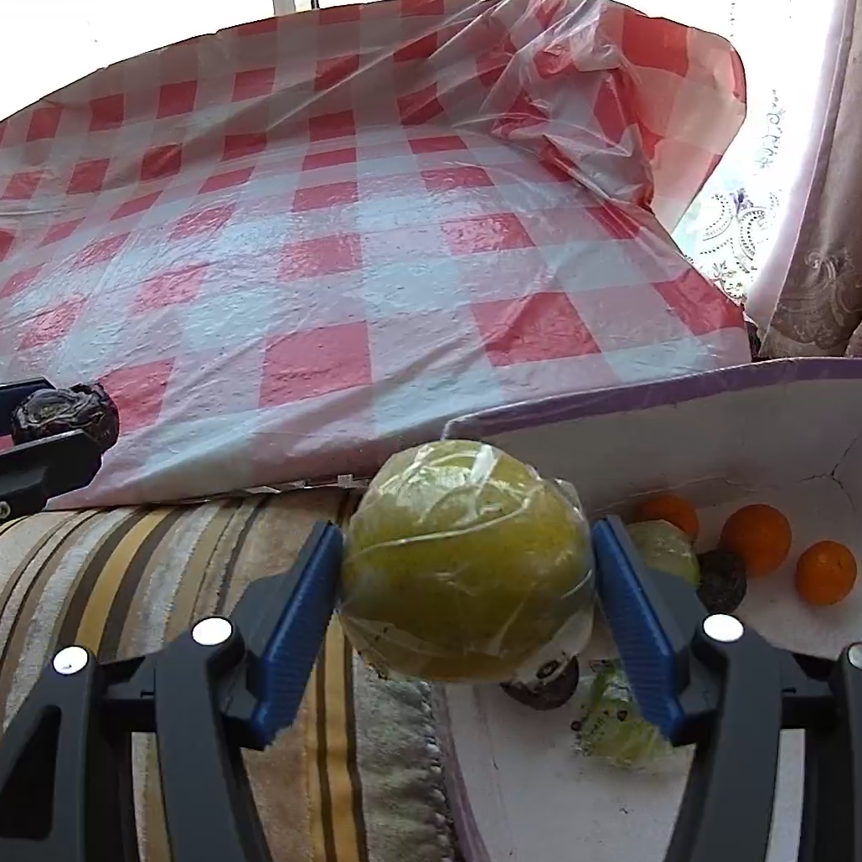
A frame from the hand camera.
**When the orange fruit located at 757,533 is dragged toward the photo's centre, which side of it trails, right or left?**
right

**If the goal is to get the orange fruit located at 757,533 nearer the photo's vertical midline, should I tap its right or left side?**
right

